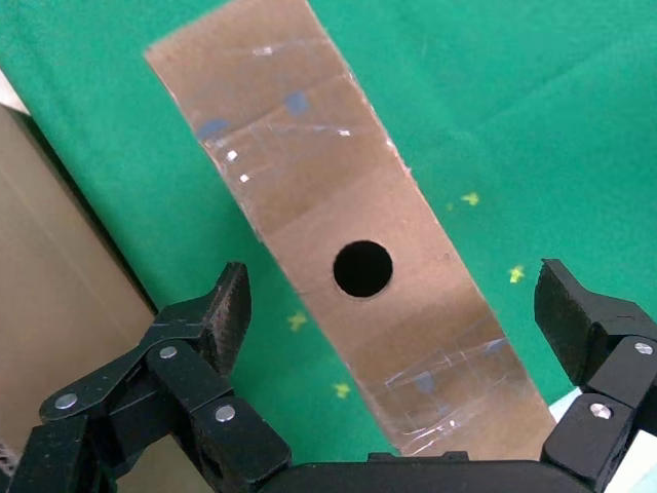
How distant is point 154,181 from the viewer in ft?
1.238

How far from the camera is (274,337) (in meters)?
0.396

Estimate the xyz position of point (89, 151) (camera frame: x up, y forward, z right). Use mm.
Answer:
(76, 375, -191)

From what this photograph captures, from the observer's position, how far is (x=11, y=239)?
26.6cm

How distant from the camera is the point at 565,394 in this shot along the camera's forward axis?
1.385ft

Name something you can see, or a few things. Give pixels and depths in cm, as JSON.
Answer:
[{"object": "box", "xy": [317, 174], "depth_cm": 14.1}]

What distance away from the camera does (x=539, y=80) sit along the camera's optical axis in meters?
0.394

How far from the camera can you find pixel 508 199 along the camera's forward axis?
0.401 meters

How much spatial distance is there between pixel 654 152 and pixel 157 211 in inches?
18.26

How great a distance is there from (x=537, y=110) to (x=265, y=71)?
1.115ft

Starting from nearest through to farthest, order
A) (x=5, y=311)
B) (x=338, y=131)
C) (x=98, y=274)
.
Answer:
(x=338, y=131), (x=5, y=311), (x=98, y=274)

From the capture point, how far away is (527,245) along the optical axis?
1.335 ft

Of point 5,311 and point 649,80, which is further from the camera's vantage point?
point 649,80

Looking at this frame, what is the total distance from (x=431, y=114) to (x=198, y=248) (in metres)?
0.231

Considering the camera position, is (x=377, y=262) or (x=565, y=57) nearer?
(x=377, y=262)

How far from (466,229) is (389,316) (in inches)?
11.04

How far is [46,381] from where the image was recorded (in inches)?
8.73

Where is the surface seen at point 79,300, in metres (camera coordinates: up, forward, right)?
(-0.034, 0.293, -0.156)
